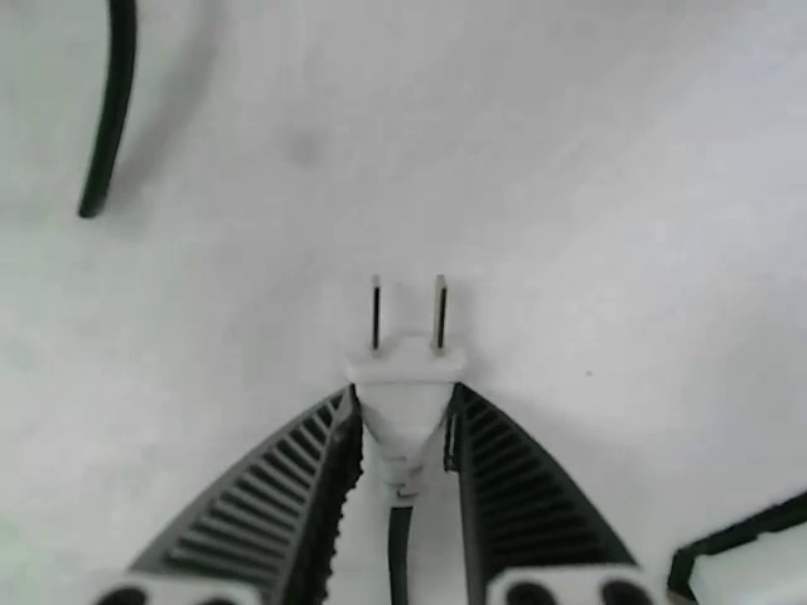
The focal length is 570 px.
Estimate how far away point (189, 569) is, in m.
0.08
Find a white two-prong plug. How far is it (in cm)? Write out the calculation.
Location: (405, 378)
Edge pixels: (347, 367), (448, 400)
Span in the image = √((448 − 347)² + (400 − 367)²) = 106 px
True span ≈ 2.3 cm
Depth = focal length × true span ÷ span in the image = 570 × 2.3 ÷ 106 = 12.4 cm
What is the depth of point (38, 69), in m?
0.11
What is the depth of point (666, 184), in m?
0.11
